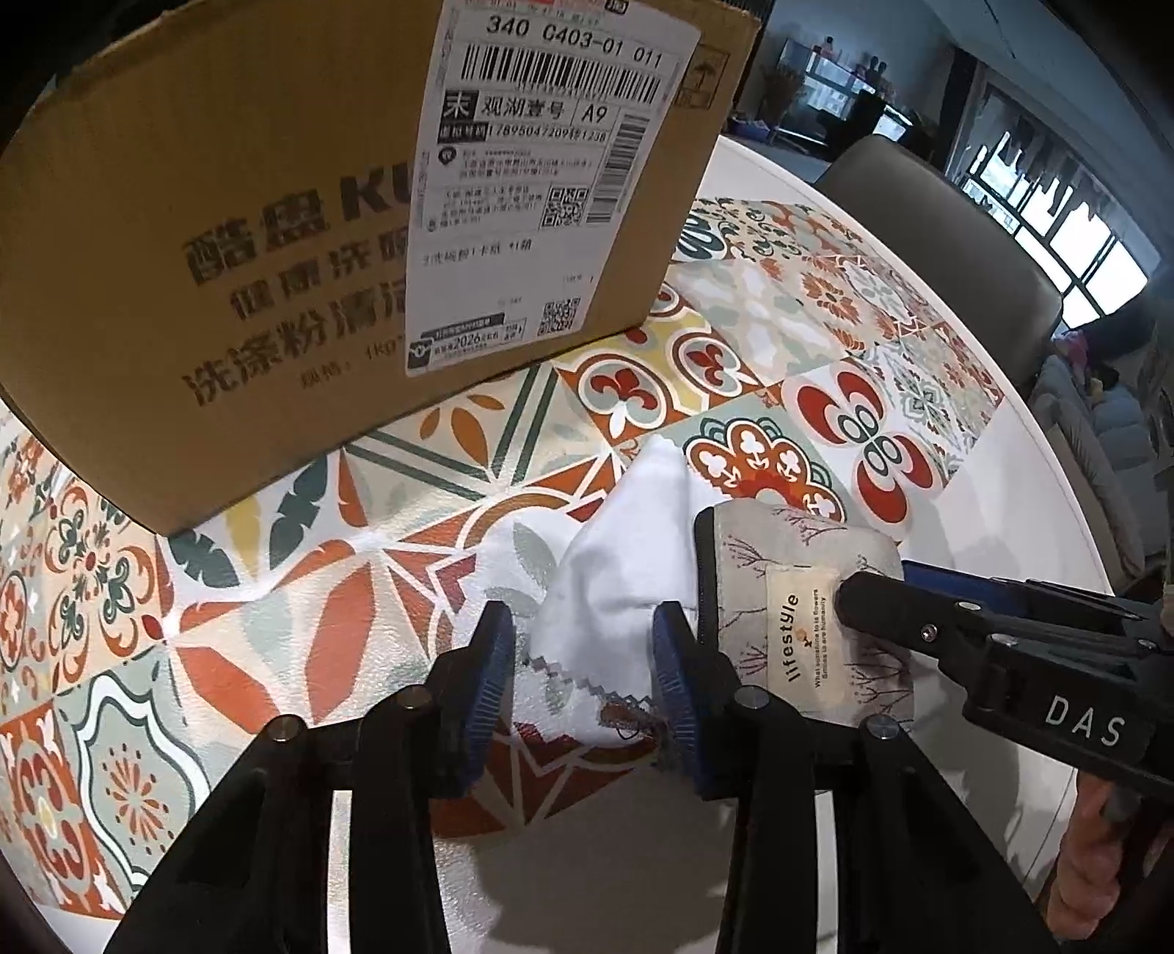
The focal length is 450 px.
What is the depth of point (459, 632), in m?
0.127
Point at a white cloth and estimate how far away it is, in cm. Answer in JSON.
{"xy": [629, 561], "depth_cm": 13.9}
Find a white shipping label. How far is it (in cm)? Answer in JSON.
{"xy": [544, 160], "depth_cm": 9.5}
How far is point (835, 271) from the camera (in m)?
0.294
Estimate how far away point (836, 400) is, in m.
0.209
